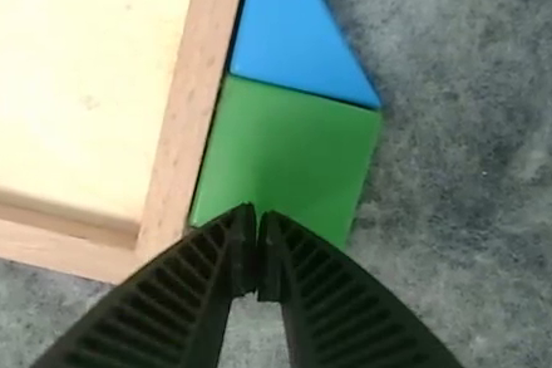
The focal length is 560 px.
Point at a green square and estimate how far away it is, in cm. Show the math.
Pixel: (289, 158)
Opposite edges: (207, 148), (361, 187)
Apparent size = √((361 − 207)² + (187 − 148)²) = 159 px
Actual size ≈ 3.5 cm
Distance = focal length × actual size ÷ apparent size = 560 × 3.5 ÷ 159 = 12.3 cm
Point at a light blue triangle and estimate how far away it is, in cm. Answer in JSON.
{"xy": [291, 23], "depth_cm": 12.0}
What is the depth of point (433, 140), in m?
0.135
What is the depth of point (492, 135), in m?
0.135
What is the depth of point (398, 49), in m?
0.131
